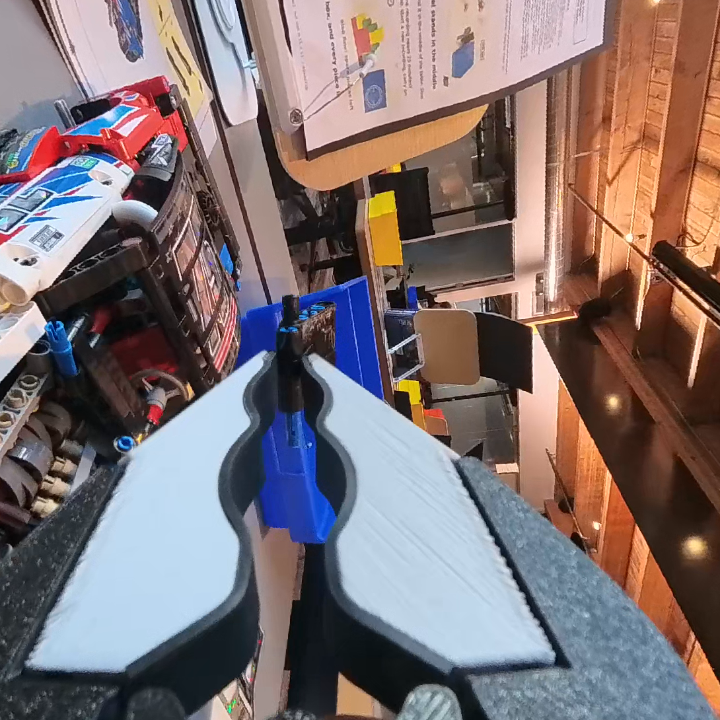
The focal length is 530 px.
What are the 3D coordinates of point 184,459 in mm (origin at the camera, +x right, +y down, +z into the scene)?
(-33, 18, 92)

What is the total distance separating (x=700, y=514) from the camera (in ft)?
15.179

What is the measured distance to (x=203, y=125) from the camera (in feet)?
1.445

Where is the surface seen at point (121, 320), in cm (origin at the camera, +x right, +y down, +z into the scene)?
(-10.3, -1.7, 21.9)

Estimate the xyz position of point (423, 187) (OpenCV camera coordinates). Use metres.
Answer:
(0.369, -1.099, 3.685)

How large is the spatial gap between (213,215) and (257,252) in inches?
11.75

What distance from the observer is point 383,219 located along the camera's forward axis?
2.021 meters

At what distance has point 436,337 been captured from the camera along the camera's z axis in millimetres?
2139

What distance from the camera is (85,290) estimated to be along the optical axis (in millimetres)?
156

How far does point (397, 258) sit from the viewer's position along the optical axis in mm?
2087

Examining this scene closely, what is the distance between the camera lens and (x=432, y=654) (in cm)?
6.3

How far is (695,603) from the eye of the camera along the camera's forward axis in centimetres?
395.2

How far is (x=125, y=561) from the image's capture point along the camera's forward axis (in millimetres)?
70
